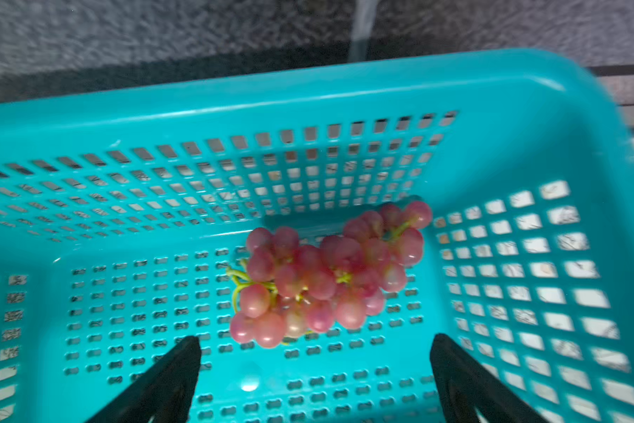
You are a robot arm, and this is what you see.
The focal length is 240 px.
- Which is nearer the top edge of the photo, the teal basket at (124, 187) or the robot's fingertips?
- the teal basket at (124, 187)
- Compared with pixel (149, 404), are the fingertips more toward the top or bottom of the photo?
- top
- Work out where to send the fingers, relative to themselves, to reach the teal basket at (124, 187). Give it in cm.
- left: 11.3 cm, then up: 3.8 cm, then forward: 6.9 cm
